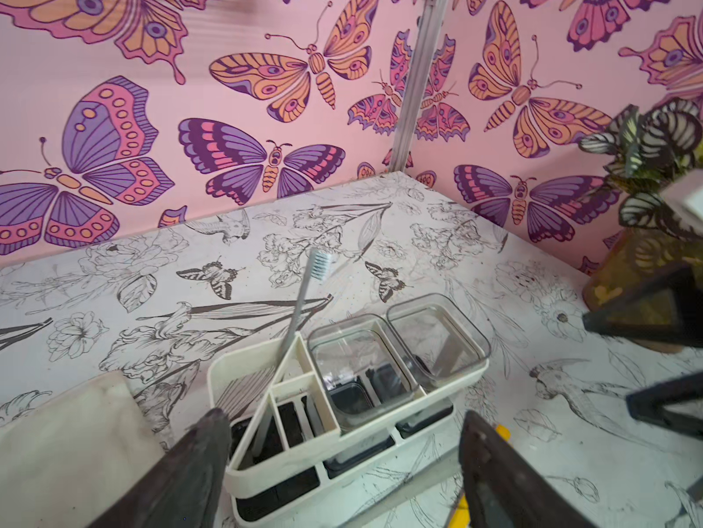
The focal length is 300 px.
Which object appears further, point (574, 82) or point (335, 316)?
point (574, 82)

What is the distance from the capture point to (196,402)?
0.299 meters

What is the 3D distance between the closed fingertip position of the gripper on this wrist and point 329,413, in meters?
0.112

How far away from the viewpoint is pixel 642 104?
48.6cm

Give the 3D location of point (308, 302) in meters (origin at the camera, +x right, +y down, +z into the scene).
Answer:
(-0.063, 0.051, 0.426)

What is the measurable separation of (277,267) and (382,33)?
0.538 metres

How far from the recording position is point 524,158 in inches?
24.98

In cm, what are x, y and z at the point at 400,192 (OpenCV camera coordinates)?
(12.1, -17.1, 74.7)

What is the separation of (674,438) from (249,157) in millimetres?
728

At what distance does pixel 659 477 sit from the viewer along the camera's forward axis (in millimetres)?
316

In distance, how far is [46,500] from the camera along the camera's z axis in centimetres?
22.1

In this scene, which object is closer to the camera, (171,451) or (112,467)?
(171,451)

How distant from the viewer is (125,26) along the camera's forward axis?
380mm

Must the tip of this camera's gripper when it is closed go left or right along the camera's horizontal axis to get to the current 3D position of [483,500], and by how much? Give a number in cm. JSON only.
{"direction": "right", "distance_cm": 3.8}

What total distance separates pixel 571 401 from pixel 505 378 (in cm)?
7.8

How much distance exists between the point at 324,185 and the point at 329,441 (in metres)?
0.634

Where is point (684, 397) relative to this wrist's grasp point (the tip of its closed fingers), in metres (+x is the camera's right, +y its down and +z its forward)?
(0.181, 0.018, 0.068)

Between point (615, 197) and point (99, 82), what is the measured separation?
84.6cm

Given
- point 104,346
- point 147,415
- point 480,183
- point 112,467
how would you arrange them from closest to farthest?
point 112,467
point 147,415
point 104,346
point 480,183

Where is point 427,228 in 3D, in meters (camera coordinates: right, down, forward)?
(0.160, -0.071, 0.630)

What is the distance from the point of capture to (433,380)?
0.775 ft

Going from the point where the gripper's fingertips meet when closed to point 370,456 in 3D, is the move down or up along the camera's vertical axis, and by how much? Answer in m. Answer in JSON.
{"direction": "down", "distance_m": 0.114}

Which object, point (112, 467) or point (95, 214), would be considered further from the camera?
point (95, 214)

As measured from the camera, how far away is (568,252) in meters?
0.627

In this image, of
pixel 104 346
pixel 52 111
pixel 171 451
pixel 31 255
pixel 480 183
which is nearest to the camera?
pixel 171 451

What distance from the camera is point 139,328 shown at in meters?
0.352

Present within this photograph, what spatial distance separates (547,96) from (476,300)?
0.410 meters
